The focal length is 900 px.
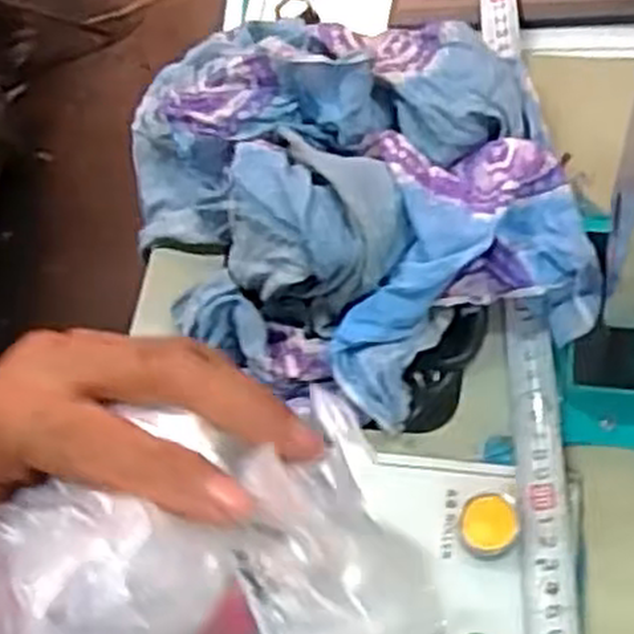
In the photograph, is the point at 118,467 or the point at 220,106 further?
the point at 220,106

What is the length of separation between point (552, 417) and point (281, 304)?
14.2 centimetres

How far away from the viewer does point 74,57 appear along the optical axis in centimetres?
194.5

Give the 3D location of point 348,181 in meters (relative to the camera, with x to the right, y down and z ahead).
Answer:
(0.015, -0.060, 0.398)

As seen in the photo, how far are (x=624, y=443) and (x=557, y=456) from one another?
0.03m

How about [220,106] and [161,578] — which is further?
[220,106]

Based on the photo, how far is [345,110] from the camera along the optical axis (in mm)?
429

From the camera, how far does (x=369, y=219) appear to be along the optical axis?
0.40 m

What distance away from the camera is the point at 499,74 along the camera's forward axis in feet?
1.47

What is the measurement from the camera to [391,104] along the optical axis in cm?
45.8

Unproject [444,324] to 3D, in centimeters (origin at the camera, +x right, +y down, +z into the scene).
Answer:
(6.2, 0.4, 42.7)

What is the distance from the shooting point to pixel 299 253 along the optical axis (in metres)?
0.41

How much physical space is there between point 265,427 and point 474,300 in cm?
17.4

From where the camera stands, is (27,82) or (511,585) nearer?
(511,585)

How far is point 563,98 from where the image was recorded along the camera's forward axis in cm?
51.4

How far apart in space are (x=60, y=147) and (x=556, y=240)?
1.62 meters

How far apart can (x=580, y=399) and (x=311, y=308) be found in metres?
0.14

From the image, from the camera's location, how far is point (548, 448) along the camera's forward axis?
15.99 inches

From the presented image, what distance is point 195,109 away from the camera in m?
0.45

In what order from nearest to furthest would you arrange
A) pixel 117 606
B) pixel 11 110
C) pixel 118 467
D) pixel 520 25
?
pixel 117 606 → pixel 118 467 → pixel 520 25 → pixel 11 110

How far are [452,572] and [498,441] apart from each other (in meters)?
0.06

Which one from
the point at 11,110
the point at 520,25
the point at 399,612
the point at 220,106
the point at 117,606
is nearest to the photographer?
the point at 117,606

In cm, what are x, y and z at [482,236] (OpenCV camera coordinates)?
(7.6, -3.7, 40.5)
